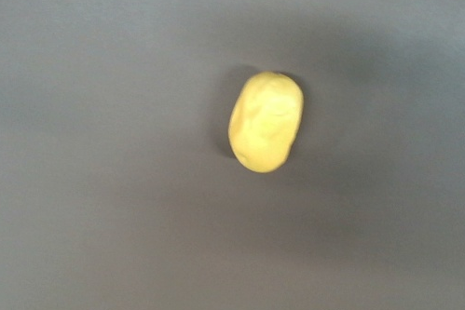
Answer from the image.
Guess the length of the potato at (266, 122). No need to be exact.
around 9 cm
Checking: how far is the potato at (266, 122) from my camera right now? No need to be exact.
Depth: 29 cm.
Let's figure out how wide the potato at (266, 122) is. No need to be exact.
I'd put it at 6 cm.
